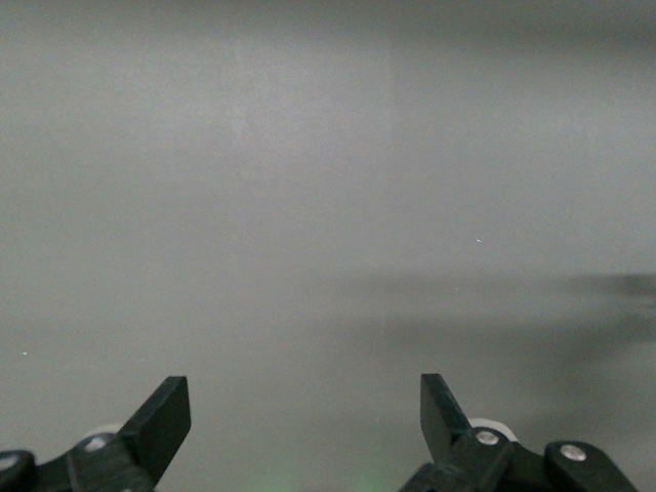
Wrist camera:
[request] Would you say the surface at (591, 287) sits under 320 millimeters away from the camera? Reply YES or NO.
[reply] NO
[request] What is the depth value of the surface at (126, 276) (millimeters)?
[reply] 601 millimeters
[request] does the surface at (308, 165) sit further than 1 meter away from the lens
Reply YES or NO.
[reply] NO
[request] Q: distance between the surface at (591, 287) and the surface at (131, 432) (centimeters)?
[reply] 66.6 centimeters
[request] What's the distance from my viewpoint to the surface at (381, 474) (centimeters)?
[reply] 66.4 centimeters
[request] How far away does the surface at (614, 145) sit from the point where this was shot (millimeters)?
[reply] 561 millimeters
